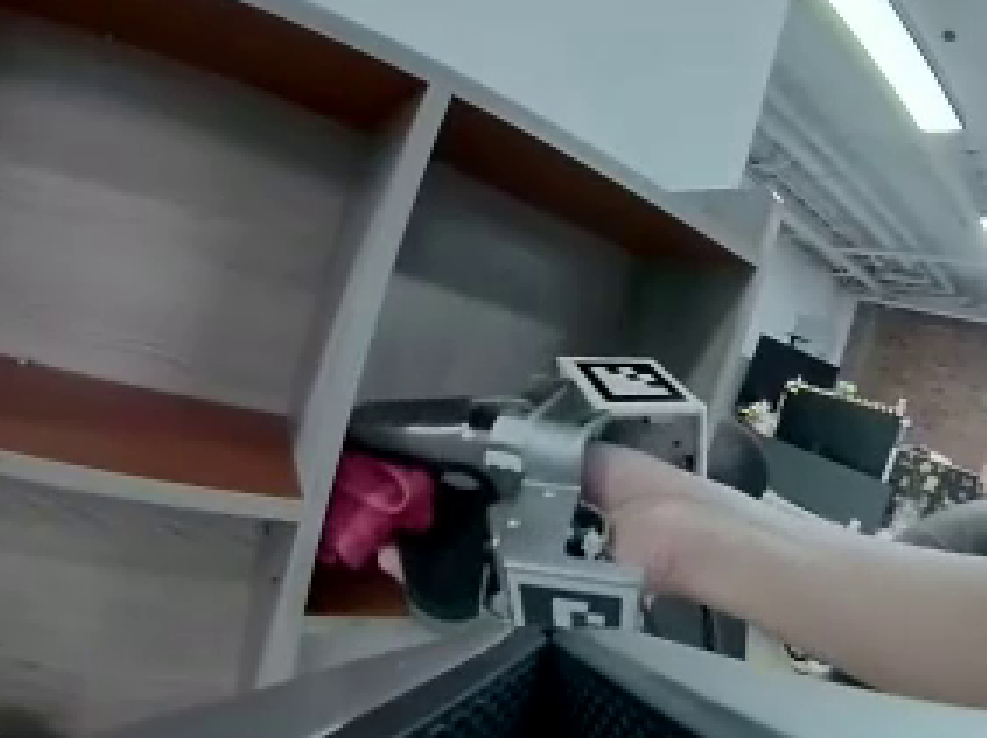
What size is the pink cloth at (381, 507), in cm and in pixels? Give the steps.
True size ≈ 5.3 cm
Opposite edges: (368, 566), (392, 464)
Apparent size = √((392 − 368)² + (566 − 464)²) = 105 px
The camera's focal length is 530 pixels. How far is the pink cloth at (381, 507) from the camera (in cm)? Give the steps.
Depth = focal length × true size / apparent size = 530 × 5.3 / 105 = 26.8 cm
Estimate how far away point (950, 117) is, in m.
1.74
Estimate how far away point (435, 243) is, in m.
0.37
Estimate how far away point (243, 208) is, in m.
0.30
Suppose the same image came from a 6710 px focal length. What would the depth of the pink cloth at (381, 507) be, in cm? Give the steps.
Depth = focal length × true size / apparent size = 6710 × 5.3 / 105 = 338.7 cm
